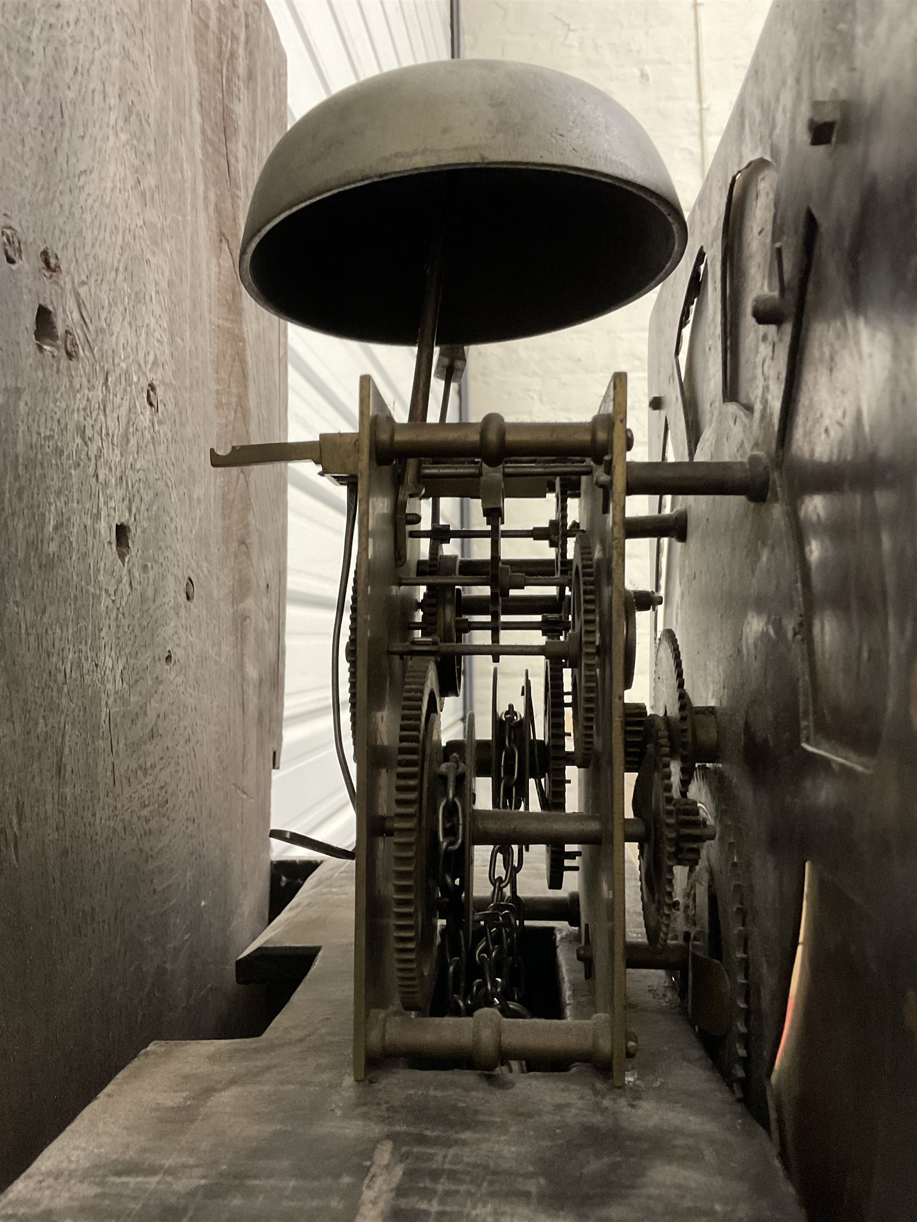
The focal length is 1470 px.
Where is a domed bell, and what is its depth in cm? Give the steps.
Location: (467, 185)
Edge pixels: (247, 221), (673, 188)
Size in pixels = √((673 − 247)² + (221 − 188)²) = 427 px
Real size ≈ 11.4 cm
Depth = focal length × real size ÷ size in pixels = 1470 × 11.4 ÷ 427 = 39.2 cm
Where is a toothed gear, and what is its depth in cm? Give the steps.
Location: (416, 836)
Edge pixels: (413, 1009), (419, 658)
Size in pixels = √((419 − 413)² + (1009 − 658)²) = 351 px
Real size ≈ 7.9 cm
Depth = focal length × real size ÷ size in pixels = 1470 × 7.9 ÷ 351 = 33.1 cm
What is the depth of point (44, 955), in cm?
32.5
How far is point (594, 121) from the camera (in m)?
0.319
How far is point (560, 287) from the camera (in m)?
0.424
